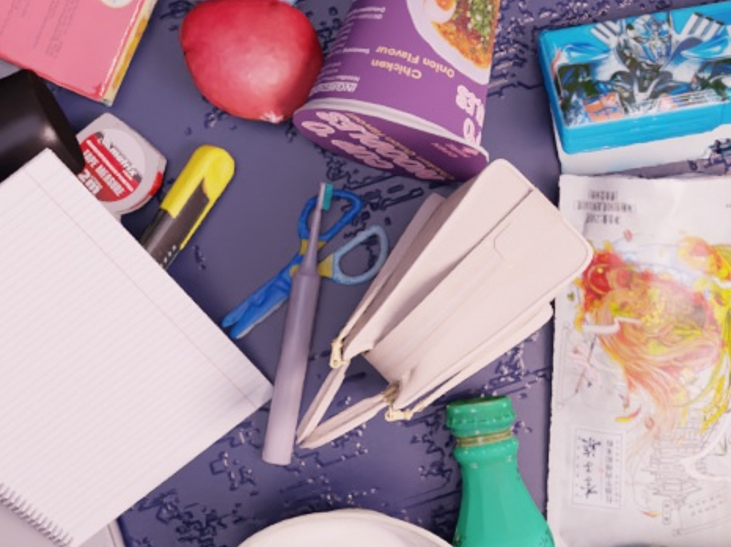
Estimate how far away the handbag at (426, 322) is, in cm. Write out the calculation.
Edge pixels: (297, 440), (582, 236)
Physical span across the view ≈ 21.1 cm
Apparent span = √((582 − 297)² + (440 − 236)²) = 350 px
Focal length ≈ 1440 px
Depth = focal length × physical span ÷ apparent span = 1440 × 21.1 ÷ 350 = 86.8 cm
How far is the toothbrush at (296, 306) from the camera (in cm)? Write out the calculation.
Edge pixels: (325, 182), (275, 465)
Physical span across the view ≈ 18.8 cm
Apparent span = √((325 − 275)² + (465 − 182)²) = 287 px
Depth = focal length × physical span ÷ apparent span = 1440 × 18.8 ÷ 287 = 94.3 cm
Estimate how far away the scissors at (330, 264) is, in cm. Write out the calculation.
Edge pixels: (346, 190), (238, 339)
Physical span across the view ≈ 12.2 cm
Apparent span = √((346 − 238)² + (339 − 190)²) = 184 px
Depth = focal length × physical span ÷ apparent span = 1440 × 12.2 ÷ 184 = 95.5 cm
